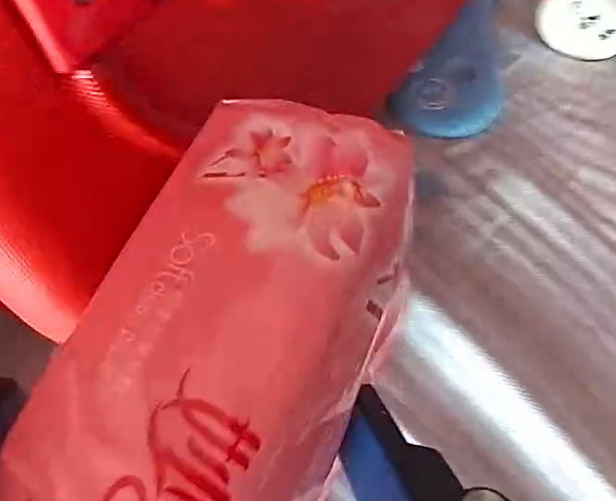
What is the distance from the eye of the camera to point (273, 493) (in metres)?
0.084

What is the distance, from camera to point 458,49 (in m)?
0.232

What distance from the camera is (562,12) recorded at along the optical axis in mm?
216

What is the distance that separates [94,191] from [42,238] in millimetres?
15

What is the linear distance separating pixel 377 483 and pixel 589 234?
0.133m

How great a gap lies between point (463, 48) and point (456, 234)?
0.093 m

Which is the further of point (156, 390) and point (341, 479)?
point (341, 479)

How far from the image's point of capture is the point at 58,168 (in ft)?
0.337

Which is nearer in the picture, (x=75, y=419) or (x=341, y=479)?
(x=75, y=419)

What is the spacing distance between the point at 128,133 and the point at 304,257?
0.049 meters

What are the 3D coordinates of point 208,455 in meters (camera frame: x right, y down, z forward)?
(-0.014, 0.030, 0.078)

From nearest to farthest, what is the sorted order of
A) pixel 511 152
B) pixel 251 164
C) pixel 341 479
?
pixel 251 164, pixel 341 479, pixel 511 152

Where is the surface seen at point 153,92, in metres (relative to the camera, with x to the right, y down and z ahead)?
(-0.032, -0.033, 0.112)

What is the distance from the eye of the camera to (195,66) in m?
0.119

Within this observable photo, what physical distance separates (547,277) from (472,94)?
0.083 meters

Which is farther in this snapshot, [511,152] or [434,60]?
[434,60]

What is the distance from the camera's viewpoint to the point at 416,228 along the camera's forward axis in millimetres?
195

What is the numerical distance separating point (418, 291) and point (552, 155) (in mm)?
82

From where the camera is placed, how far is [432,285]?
182 millimetres

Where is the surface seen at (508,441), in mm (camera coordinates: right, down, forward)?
(60, 53, 150)

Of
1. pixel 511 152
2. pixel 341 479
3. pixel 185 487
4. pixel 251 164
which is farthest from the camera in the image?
pixel 511 152

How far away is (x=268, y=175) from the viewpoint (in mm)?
96

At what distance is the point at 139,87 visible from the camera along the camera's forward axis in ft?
0.357
